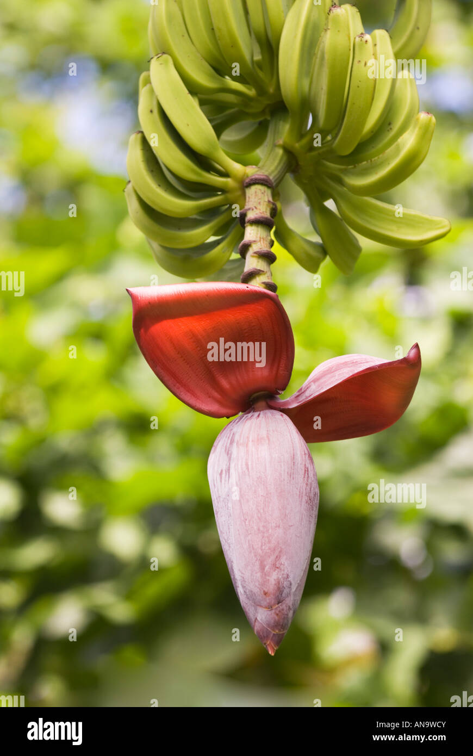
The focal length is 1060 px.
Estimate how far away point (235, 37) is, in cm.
105.6
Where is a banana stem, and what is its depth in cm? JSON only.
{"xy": [257, 231], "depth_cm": 96.2}
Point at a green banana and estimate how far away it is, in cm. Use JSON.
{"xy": [331, 70], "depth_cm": 103.8}
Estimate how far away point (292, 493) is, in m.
0.895
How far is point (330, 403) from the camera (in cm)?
94.3
